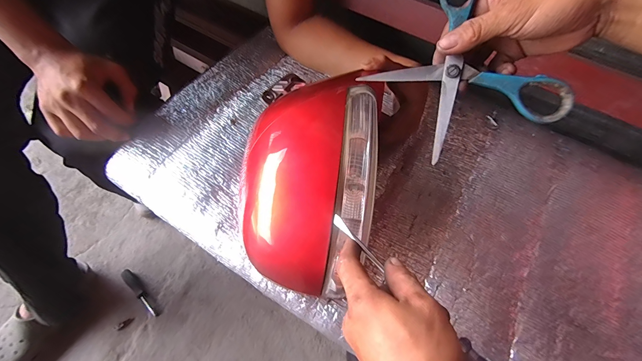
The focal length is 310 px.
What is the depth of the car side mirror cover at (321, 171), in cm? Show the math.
Edge pixels: (346, 73), (325, 298)
Physical size across the view ≈ 26.6 cm
Apparent size = √((346 - 325)² + (298 - 73)²) = 226 px
Distance from the camera = focal length · physical size / apparent size = 310 · 26.6 / 226 = 36.5 cm
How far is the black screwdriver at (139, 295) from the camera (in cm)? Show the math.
Edge pixels: (123, 270), (159, 315)
Physical size across the view ≈ 14.4 cm
Apparent size = √((159 - 123)² + (315 - 270)²) = 58 px
Distance from the camera = focal length · physical size / apparent size = 310 · 14.4 / 58 = 77.0 cm
